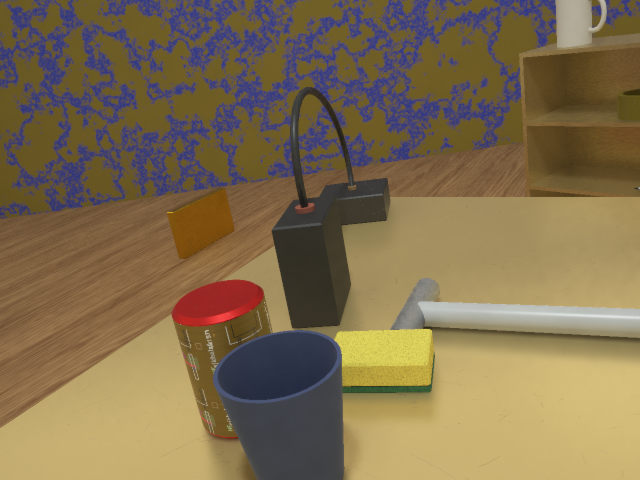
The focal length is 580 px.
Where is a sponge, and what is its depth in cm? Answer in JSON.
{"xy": [387, 361], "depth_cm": 48.4}
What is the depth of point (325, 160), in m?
3.913
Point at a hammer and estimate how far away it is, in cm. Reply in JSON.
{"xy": [512, 316], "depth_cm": 53.4}
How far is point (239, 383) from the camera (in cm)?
41.2
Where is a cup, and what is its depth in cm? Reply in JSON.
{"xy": [293, 421], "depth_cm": 35.5}
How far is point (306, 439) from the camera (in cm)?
36.4
